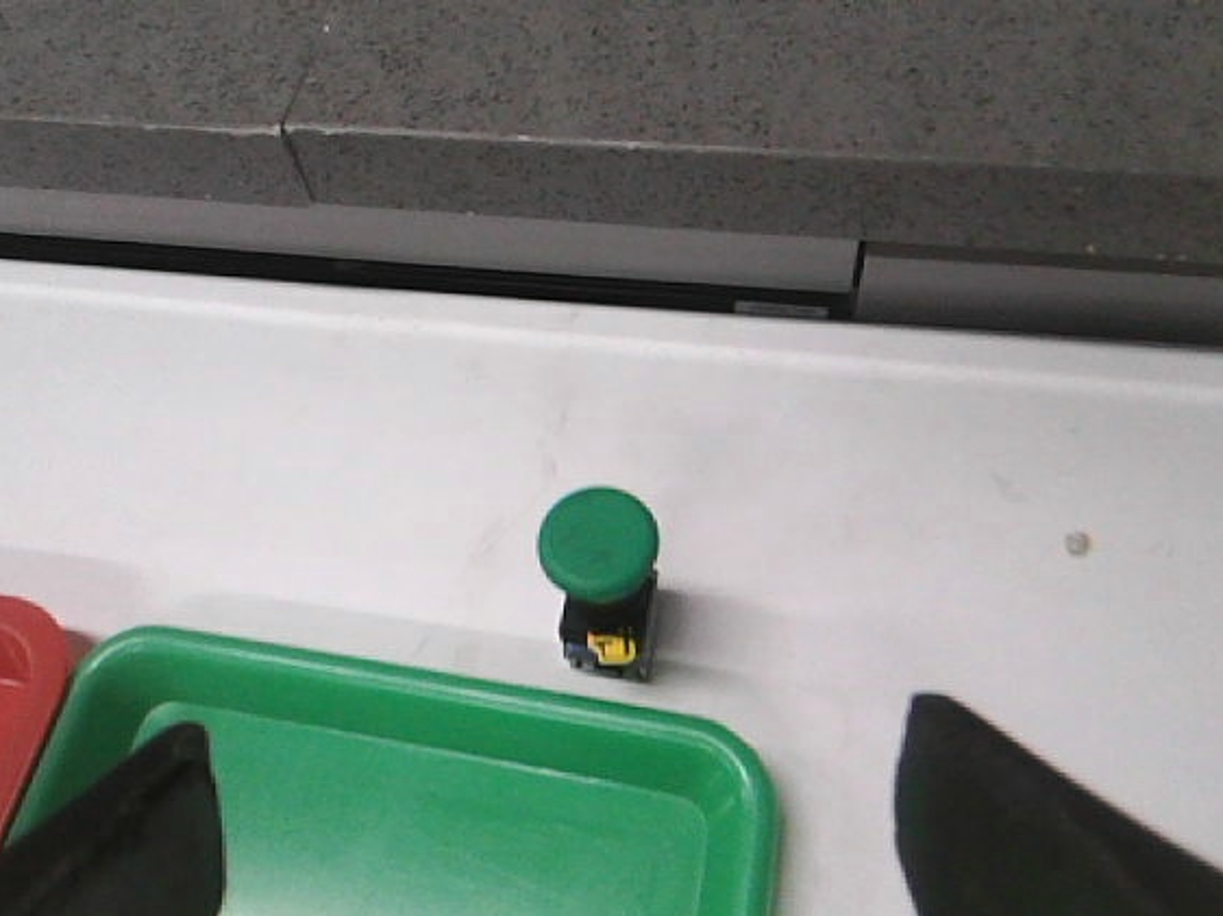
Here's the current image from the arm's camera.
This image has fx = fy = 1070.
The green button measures 37mm across.
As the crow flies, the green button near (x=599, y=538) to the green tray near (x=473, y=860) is 121mm.
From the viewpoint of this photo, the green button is 331mm away.
